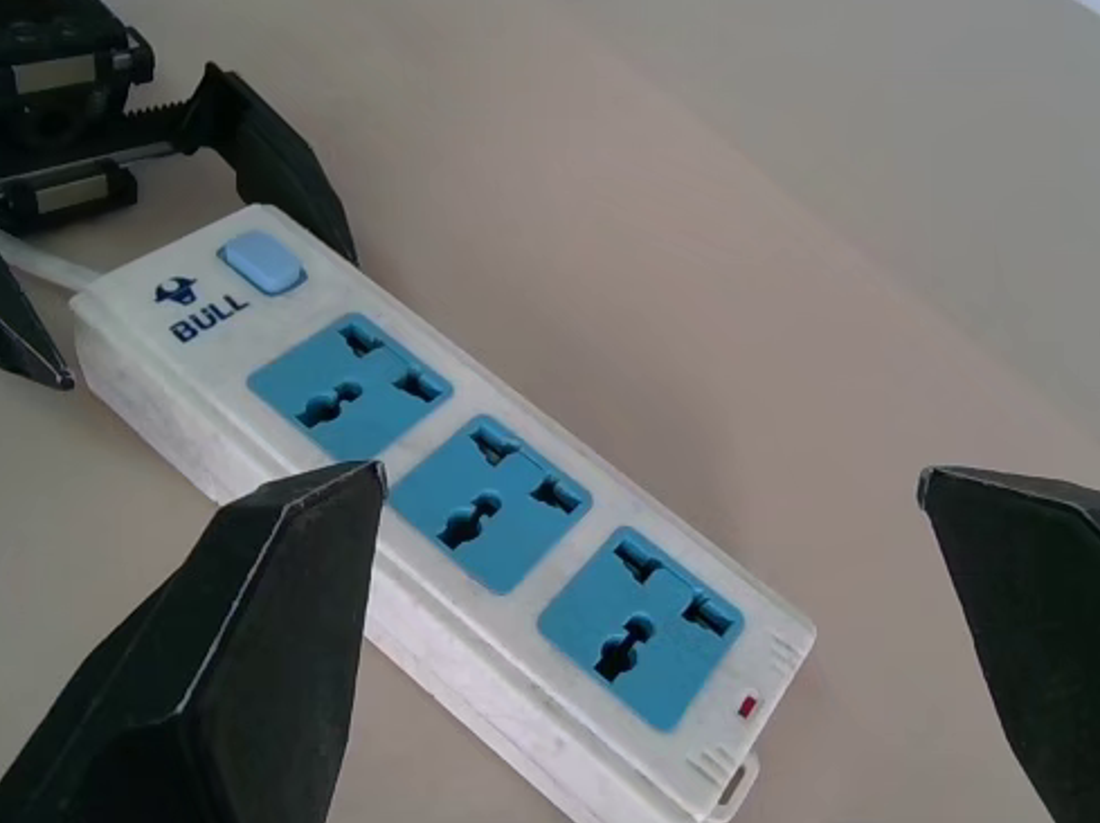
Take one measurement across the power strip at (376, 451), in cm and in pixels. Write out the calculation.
Actual size: about 18.5 cm
Endpoints: (149, 256), (753, 774)
Apparent size = sqrt((753 - 149)^2 + (774 - 256)^2) = 796 px
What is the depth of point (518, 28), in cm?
38.1
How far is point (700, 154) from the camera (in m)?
0.362
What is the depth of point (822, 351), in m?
0.309
